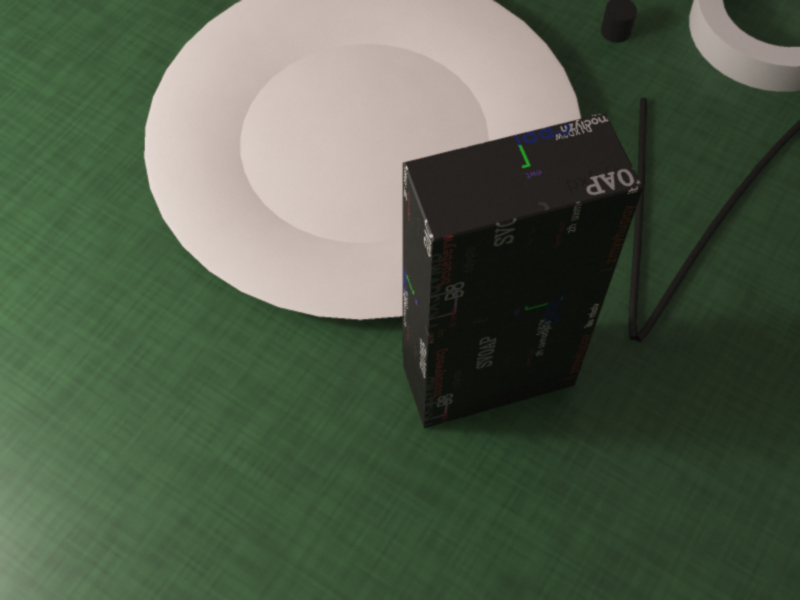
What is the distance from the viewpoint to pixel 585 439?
561mm

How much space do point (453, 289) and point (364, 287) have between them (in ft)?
0.528

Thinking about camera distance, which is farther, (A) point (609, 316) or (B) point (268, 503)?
(A) point (609, 316)

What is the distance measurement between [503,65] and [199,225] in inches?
8.70

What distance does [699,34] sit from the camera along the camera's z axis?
686 mm

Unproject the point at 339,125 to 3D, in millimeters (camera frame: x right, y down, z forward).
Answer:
(-38, -109, 659)

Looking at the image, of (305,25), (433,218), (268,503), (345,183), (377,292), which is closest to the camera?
(433,218)

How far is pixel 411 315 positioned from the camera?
501mm

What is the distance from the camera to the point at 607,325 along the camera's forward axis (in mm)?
594

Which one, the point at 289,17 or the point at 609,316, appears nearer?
the point at 609,316

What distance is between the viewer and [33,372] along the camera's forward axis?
1.905 feet

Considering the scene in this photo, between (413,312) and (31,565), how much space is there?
0.233 metres

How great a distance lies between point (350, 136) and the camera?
65.4 centimetres

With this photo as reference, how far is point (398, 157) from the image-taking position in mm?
646

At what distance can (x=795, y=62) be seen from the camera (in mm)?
657

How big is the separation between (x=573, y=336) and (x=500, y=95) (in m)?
0.210

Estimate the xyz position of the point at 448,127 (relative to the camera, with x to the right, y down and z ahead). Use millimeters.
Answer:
(30, -108, 658)
